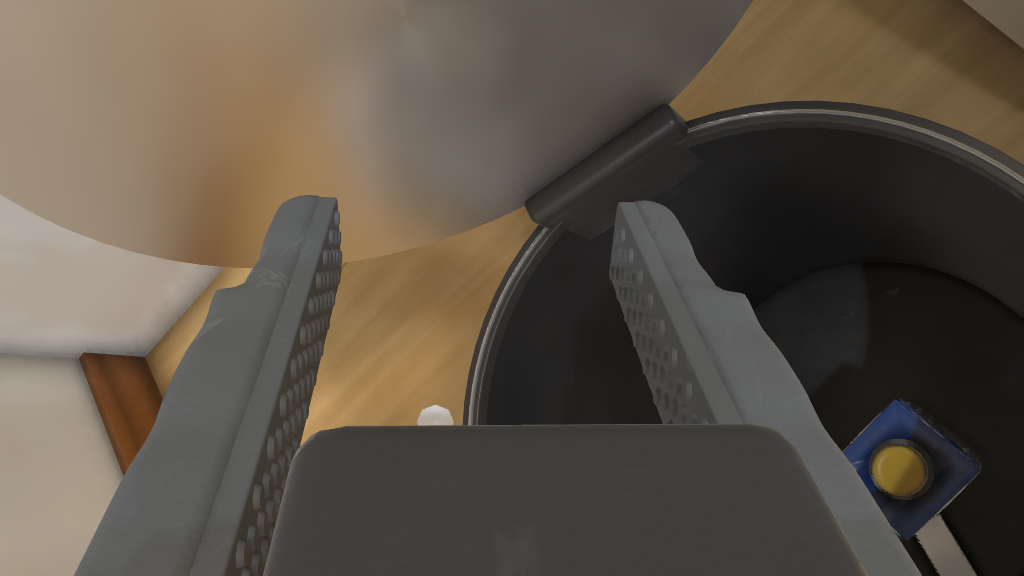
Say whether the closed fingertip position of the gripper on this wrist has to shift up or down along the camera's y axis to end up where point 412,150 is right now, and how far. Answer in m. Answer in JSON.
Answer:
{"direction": "up", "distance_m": 0.036}

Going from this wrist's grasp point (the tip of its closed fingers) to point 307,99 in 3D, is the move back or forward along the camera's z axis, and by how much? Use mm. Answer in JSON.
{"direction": "forward", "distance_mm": 75}

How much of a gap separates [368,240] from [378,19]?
0.110 m

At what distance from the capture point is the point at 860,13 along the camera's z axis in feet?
2.073

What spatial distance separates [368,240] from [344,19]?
112mm

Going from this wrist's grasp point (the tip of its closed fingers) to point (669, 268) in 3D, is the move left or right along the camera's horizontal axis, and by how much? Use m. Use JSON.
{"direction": "right", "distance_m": 0.033}

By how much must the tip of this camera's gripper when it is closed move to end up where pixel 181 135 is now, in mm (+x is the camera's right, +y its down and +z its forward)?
(-88, -33, 69)

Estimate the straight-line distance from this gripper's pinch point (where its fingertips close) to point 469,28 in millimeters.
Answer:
99

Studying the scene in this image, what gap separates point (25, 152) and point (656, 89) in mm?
203

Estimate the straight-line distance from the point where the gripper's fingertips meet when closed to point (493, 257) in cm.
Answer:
60.2

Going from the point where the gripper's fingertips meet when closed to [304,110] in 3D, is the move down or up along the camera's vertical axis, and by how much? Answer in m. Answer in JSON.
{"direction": "up", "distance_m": 0.042}

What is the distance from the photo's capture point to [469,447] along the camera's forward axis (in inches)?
1.91

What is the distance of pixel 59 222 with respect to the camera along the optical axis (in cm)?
25.0

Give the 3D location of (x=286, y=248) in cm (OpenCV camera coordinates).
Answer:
(-3.8, -0.7, 14.0)

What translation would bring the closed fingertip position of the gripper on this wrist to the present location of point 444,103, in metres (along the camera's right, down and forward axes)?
(-0.015, -0.049, 0.098)

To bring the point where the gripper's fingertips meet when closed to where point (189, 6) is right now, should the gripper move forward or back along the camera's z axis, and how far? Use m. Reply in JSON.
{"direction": "forward", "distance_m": 0.033}

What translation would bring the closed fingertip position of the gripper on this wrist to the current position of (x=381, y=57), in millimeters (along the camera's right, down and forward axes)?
(-31, -56, 71)

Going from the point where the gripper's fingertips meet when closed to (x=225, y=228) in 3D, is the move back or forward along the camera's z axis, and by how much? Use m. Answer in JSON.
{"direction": "forward", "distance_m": 0.113}

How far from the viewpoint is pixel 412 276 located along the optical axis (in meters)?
0.815

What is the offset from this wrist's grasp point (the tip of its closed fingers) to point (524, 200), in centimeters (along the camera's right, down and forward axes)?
(1.2, -2.5, 16.8)
